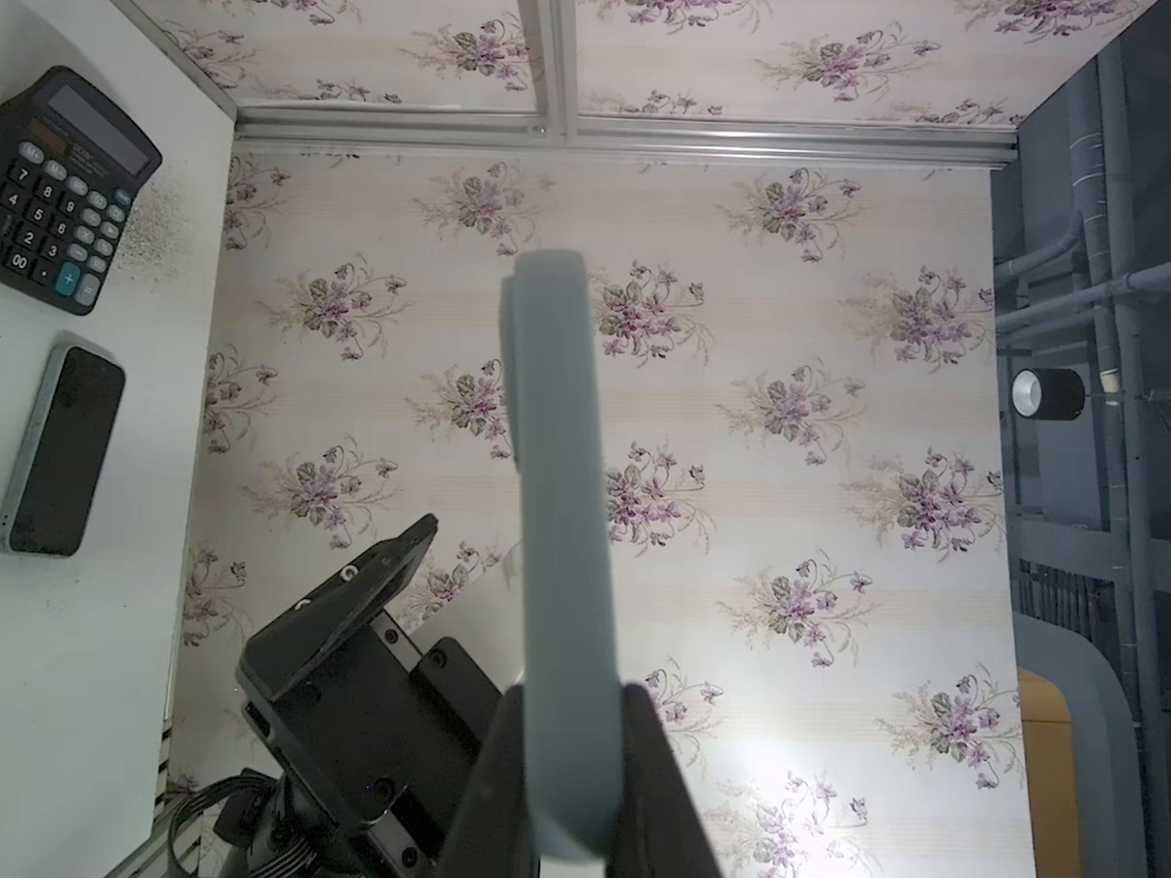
Input: To drag the black calculator toward the middle of the image, which side of it do you hold, left or right? Answer in JSON.
Output: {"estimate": "right"}
Input: Should someone behind the camera, looking the same way, grab the phone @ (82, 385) with their right or left hand if they want to reach across their body? Answer in JSON.
Output: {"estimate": "right"}
